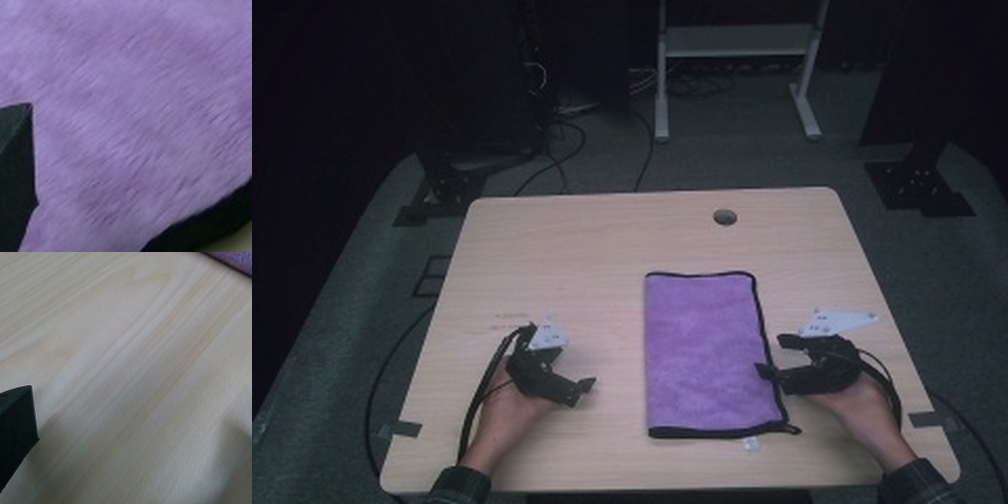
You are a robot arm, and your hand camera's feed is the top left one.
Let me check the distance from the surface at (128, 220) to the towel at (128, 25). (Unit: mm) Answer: 74 mm
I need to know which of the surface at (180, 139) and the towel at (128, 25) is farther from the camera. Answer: the towel at (128, 25)
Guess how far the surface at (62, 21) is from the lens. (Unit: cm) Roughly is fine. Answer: 18 cm
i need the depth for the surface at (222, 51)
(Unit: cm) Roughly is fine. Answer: 17 cm
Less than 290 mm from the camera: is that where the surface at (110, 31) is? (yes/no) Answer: yes
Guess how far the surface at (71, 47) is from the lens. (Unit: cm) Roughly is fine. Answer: 17 cm
